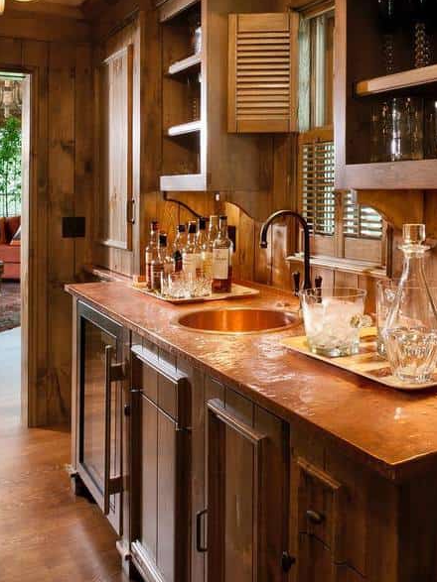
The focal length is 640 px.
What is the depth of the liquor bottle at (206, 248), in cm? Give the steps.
Edge pixels: (213, 215), (205, 281)
Real span ≈ 27.1 cm
Span in the image = √((213 − 205)² + (281 − 215)²) = 66 px
Depth = focal length × real span ÷ span in the image = 640 × 27.1 ÷ 66 = 262.8 cm
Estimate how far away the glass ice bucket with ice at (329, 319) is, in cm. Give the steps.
Edge pixels: (333, 288), (333, 357)
Real span ≈ 17.9 cm
Span in the image = 357 − 288 = 69 px
Depth = focal length × real span ÷ span in the image = 640 × 17.9 ÷ 69 = 166.0 cm
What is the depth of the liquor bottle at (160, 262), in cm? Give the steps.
Edge pixels: (166, 234), (152, 290)
Real span ≈ 24.3 cm
Span in the image = √((166 − 152)² + (290 − 234)²) = 58 px
Depth = focal length × real span ÷ span in the image = 640 × 24.3 ÷ 58 = 268.1 cm
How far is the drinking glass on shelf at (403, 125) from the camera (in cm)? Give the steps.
Edge pixels: (402, 96), (404, 160)
Real span ≈ 17.0 cm
Span in the image = √((404 − 402)² + (160 − 96)²) = 64 px
Depth = focal length × real span ÷ span in the image = 640 × 17.0 ÷ 64 = 170.0 cm
